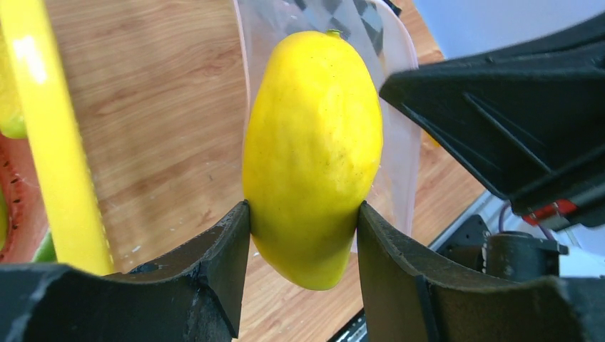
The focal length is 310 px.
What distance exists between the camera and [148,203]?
1.068 ft

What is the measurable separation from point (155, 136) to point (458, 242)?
1.487ft

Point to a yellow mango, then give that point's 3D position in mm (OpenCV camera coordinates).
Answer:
(310, 157), at (1, -6, 120)

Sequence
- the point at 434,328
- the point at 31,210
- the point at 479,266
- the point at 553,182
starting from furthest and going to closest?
the point at 479,266
the point at 31,210
the point at 553,182
the point at 434,328

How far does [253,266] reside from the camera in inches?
14.02

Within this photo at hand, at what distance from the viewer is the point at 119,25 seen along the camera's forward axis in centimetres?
35.0

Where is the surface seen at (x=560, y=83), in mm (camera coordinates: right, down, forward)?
(94, -34, 114)

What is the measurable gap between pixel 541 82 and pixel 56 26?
430 millimetres

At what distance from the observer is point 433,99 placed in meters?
0.138

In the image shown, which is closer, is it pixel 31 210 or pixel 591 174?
pixel 591 174

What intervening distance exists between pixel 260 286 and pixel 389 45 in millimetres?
301

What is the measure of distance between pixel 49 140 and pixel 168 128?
0.833ft

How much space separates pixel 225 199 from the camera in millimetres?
359

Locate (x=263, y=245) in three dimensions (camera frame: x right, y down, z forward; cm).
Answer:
(-2.1, 3.4, 14.6)

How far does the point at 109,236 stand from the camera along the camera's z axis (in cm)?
30.6

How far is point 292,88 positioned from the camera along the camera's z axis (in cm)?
11.9

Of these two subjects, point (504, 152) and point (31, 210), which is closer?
point (504, 152)

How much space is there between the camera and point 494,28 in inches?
21.63
